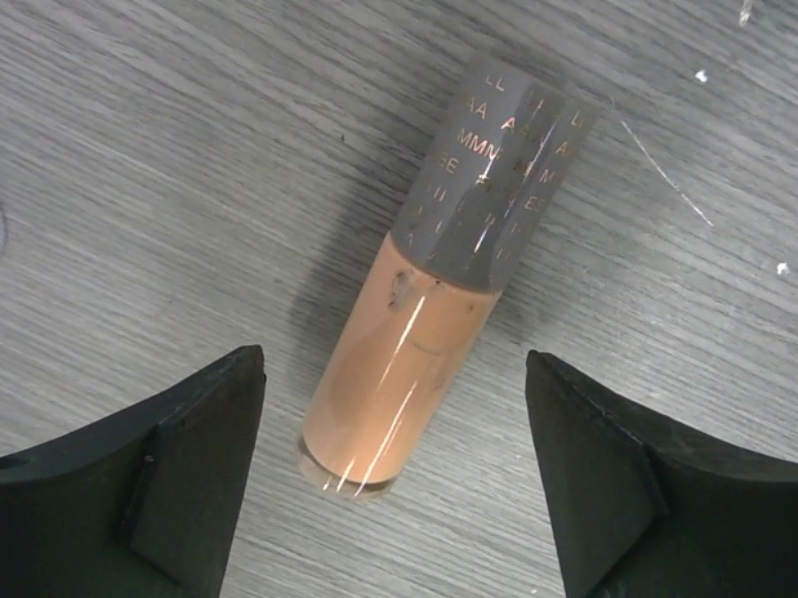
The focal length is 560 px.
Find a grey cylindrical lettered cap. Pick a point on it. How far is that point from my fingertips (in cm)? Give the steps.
Where the fingertips would meet: at (392, 359), depth ≈ 14.9 cm
Grey cylindrical lettered cap: at (513, 130), depth ≈ 11.0 cm
Forward = object depth - fingertip depth = 11.0 - 14.9 = -3.9 cm
Right of the fingertips ≈ 2.5 cm
Down from the fingertips ≈ -5.0 cm
Straight-line distance = sqrt(forward^2 + right^2 + down^2) = sqrt((-3.9)^2 + 2.5^2 + (-5.0)^2) = 6.8 cm
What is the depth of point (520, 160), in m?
0.112
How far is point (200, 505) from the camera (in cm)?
10.1
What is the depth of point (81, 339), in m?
0.174
